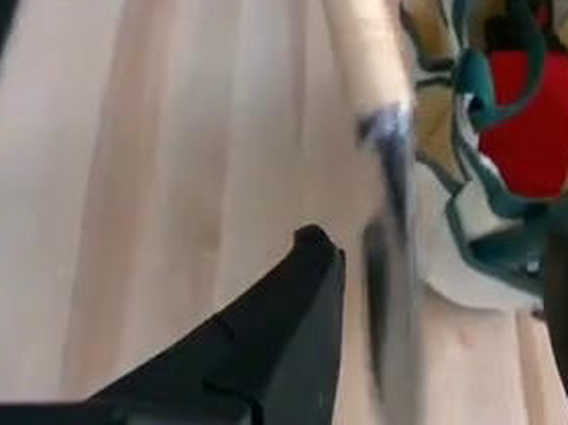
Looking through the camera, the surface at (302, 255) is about 96 mm away.
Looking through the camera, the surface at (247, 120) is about 434 mm away.
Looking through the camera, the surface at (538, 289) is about 298 mm away.
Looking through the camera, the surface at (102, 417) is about 38 mm away.
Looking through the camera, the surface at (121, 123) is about 425 mm away.
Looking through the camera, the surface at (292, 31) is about 467 mm away.
